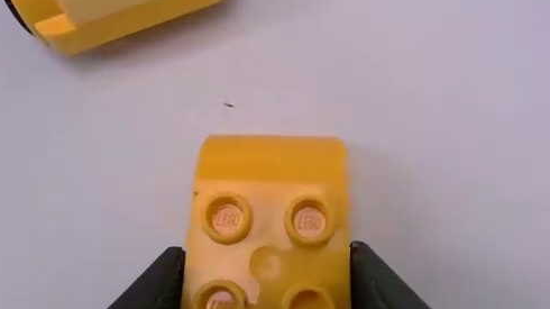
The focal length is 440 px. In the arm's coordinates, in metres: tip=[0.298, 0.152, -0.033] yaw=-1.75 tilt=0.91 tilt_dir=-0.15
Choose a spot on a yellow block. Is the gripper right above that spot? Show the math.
Yellow block: at (268, 266)
Going straight down, the gripper lands at: (267, 270)
Error right in the picture ≈ 0.001 m
Error up in the picture ≈ -0.002 m
Picture right, in the arm's axes = (cos(yaw), sin(yaw)) = (cos(-1.75), sin(-1.75)) = (-0.178, -0.984)
Picture up, in the arm's axes = (-sin(yaw), cos(yaw)) = (0.984, -0.178)
Move = error right × picture right + error up × picture up = 0.001 × (-0.178, -0.984) + (-0.002) × (0.984, -0.178) = (-0.002, -0.001) m
Target = tip + move = (0.298, 0.152) + (-0.002, -0.001) = (0.296, 0.151) m
Length of the move = √((-0.002)² + (-0.001)²) = 0.002 m
Lined up (within 0.02 m)? 0.002 < 0.02, so yes
